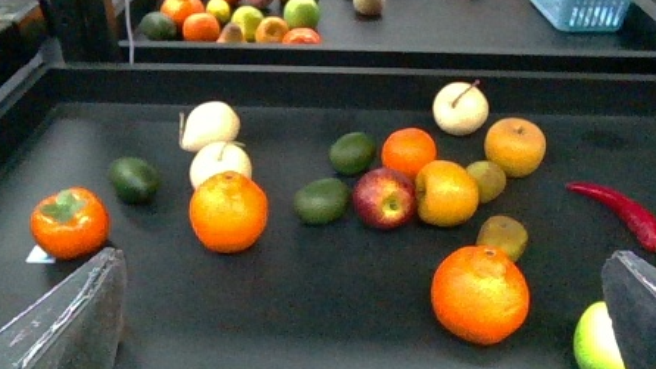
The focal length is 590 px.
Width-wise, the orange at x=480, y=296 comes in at 97 millimetres.
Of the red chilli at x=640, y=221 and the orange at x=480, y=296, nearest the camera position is the orange.
